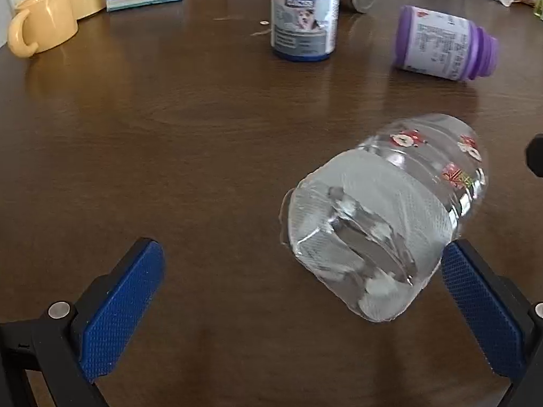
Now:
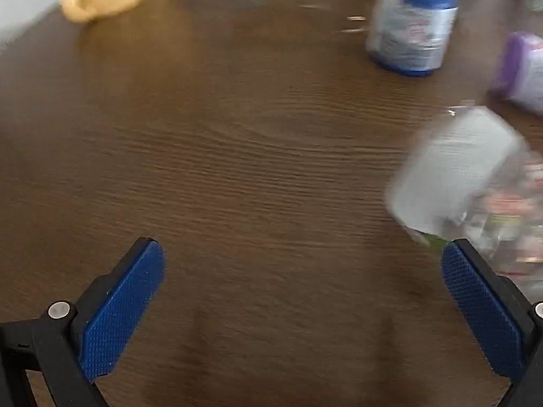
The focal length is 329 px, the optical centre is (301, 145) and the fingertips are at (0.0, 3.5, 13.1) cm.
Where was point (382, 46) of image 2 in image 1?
[276, 40]
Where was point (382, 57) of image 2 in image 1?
[280, 49]
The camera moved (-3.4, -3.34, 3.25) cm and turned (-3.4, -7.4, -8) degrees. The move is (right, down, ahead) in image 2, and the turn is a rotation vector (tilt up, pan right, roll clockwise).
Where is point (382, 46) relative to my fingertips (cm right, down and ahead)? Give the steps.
In image 1: (276, 40)
Lens distortion: too large to triangulate
Estimated depth ≈ 26.3 cm
Right of the camera ≈ 6.8 cm
Down from the camera ≈ -8.3 cm
Offset = (right, down, depth) - fingertips = (6.8, -8.3, 26.3) - (0.0, 3.5, 13.1) = (6.8, -11.8, 13.2) cm
Between the fingers? no
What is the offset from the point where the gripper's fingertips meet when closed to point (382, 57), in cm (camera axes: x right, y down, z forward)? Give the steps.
In image 1: (280, 49)
Lens distortion: too large to triangulate
Estimated depth ≈ 26.9 cm
Right of the camera ≈ 7.0 cm
Down from the camera ≈ -7.5 cm
Offset = (right, down, depth) - fingertips = (7.0, -7.5, 26.9) - (0.0, 3.5, 13.1) = (7.0, -11.0, 13.8) cm
Between the fingers? no
